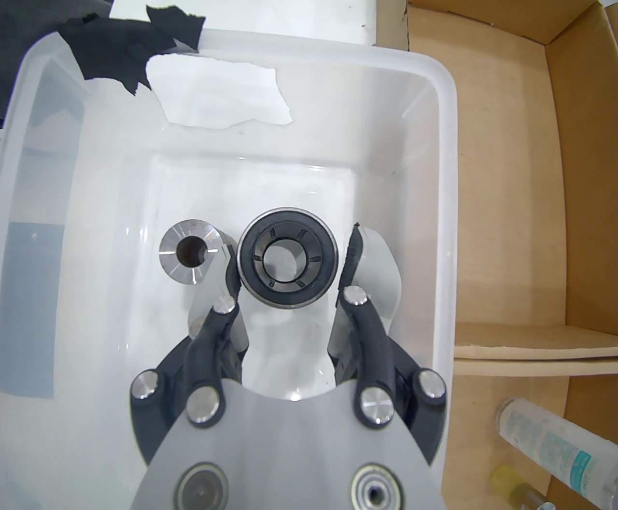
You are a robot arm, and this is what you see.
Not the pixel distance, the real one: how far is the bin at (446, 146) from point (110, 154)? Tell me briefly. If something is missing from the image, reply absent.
That's roughly 206 mm.

